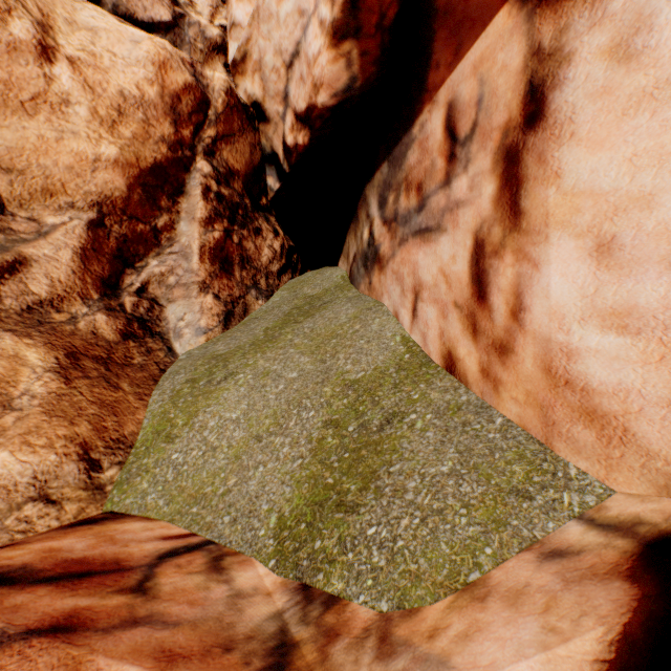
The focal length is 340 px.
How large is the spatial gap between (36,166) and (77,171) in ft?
1.66

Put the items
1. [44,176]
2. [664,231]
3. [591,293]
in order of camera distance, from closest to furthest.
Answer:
[664,231], [591,293], [44,176]

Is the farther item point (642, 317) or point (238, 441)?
point (238, 441)

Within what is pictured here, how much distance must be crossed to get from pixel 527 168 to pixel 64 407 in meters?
6.30

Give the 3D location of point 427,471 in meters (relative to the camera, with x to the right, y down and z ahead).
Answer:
(0.92, 1.36, 3.37)

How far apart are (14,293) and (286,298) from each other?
17.8 ft

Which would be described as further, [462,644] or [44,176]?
[44,176]

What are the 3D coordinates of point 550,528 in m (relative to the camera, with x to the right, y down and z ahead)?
(1.63, 1.46, 2.53)

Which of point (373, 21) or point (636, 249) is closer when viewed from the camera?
point (636, 249)

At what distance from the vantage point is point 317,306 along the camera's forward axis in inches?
310

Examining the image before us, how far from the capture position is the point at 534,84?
3.01 m

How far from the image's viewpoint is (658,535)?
6.89 ft

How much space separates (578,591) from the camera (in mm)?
1972

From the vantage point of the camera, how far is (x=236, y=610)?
2.65 metres

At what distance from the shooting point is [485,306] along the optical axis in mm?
3775

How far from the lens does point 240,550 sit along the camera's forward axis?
3.57 metres

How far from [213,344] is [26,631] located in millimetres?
5404

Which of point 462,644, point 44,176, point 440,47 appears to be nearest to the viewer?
point 462,644

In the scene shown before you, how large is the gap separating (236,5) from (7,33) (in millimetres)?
4417

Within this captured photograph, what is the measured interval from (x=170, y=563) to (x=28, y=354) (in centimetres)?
366

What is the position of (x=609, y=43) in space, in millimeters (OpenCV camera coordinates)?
(2025, -2157, 2479)

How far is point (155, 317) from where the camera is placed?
7.00 meters

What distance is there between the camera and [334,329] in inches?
246
